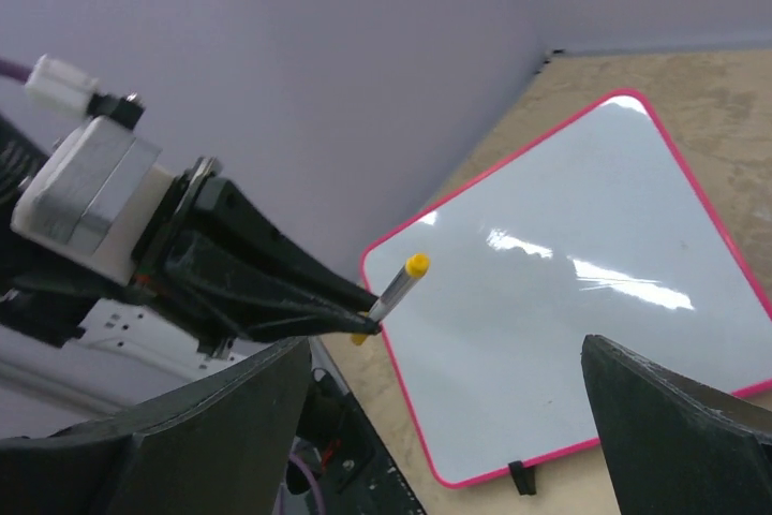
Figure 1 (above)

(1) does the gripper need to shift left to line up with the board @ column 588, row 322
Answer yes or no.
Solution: no
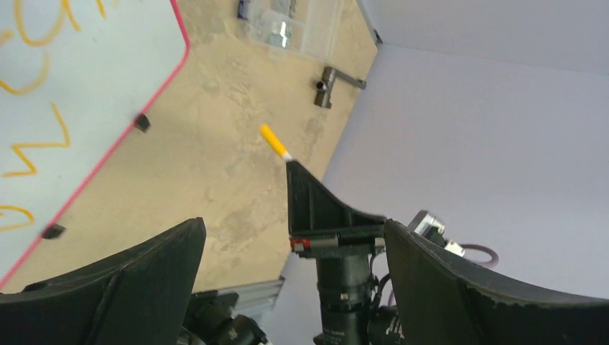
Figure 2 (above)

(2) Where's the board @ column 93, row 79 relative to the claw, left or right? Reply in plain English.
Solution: The board @ column 93, row 79 lies to the gripper's left.
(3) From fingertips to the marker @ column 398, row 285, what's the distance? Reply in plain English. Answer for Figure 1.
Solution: The marker @ column 398, row 285 sits 10.3 cm from the gripper's fingertips.
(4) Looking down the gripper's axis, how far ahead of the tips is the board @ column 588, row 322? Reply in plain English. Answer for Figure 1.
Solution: Ignoring sideways offset, the board @ column 588, row 322 is ahead of the fingertips along the tool axis by 16.7 cm.
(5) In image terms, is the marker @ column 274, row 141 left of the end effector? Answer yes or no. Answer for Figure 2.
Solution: yes
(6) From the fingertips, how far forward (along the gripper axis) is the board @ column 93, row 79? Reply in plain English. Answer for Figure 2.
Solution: The remaining forward travel before the fingers are even with the board @ column 93, row 79 is 15.3 cm.
